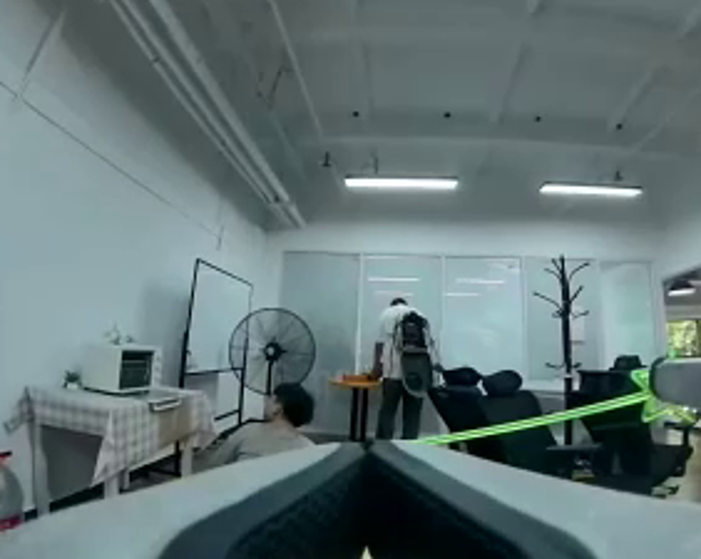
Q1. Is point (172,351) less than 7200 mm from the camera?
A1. Yes.

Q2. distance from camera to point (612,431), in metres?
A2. 1.708 m.

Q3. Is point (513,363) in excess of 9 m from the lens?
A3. No.

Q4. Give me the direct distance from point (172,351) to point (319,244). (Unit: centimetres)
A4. 259.1 cm.

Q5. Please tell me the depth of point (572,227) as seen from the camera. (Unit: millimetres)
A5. 4700 mm.

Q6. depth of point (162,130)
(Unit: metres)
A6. 2.638 m.

